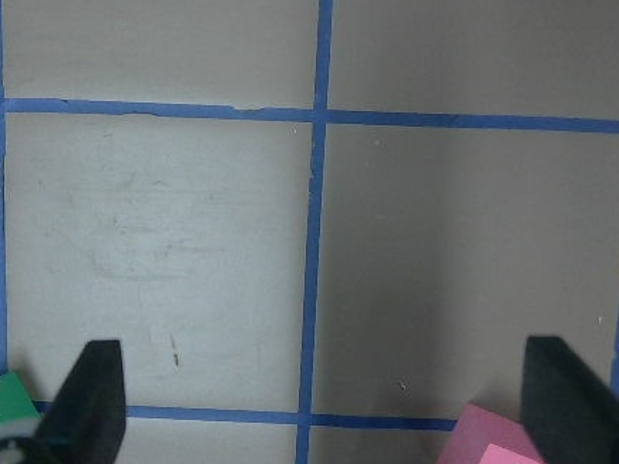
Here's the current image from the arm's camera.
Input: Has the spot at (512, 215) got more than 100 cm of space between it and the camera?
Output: No.
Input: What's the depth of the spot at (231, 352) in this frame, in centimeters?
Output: 52.2 cm.
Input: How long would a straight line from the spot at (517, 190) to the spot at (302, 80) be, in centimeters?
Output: 17.9 cm.
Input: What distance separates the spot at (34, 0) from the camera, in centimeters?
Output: 46.2 cm.
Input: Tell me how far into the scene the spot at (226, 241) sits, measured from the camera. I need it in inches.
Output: 19.8 in.
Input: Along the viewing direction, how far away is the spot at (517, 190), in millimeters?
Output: 501 mm.
